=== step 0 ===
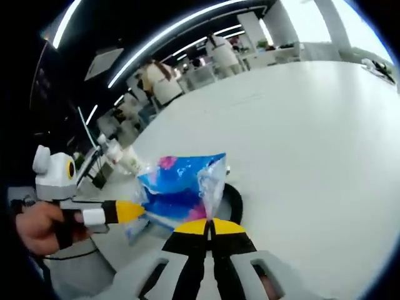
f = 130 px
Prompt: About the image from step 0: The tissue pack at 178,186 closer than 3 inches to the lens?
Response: No.

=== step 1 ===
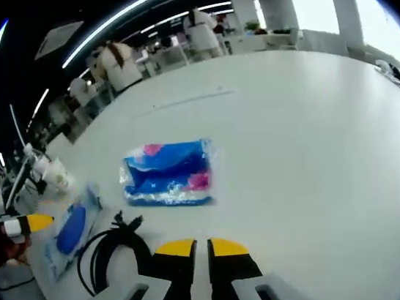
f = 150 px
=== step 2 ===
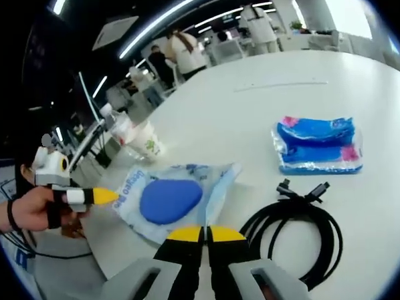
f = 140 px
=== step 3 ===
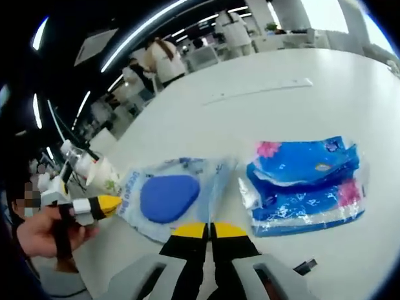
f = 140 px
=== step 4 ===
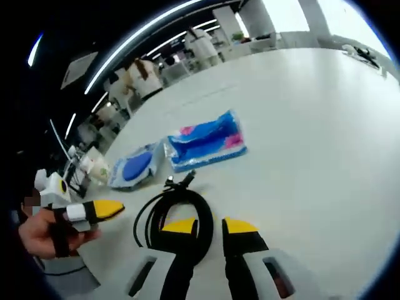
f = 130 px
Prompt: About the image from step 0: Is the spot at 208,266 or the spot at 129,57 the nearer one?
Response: spot at 208,266

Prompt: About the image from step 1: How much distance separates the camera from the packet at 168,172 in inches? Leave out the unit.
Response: 7.6

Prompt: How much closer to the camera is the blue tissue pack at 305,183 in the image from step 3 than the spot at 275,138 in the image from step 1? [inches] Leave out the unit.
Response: 4.2

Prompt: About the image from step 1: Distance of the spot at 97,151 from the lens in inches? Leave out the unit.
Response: 14.7

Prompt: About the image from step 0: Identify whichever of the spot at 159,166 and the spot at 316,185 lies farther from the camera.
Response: spot at 159,166

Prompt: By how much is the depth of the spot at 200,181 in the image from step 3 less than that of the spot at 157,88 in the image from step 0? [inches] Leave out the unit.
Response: 53.0

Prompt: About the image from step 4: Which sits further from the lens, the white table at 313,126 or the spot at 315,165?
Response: white table at 313,126

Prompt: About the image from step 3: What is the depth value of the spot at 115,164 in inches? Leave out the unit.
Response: 15.1

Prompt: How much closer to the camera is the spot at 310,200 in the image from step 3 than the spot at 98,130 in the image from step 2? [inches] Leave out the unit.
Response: 13.3

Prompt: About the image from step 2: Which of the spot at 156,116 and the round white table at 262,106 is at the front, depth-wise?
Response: round white table at 262,106

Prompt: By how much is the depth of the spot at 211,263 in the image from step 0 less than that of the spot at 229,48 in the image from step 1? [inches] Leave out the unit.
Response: 89.3

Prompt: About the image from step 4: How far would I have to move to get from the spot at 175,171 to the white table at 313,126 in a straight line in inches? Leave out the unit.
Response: 9.4

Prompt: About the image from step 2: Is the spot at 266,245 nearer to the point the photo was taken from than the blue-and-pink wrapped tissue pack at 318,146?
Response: Yes.

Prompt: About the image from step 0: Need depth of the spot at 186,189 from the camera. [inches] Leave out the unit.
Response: 5.6

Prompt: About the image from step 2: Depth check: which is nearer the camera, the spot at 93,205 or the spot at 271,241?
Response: spot at 271,241

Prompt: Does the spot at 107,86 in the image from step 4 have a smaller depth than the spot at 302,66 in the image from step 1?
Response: No.

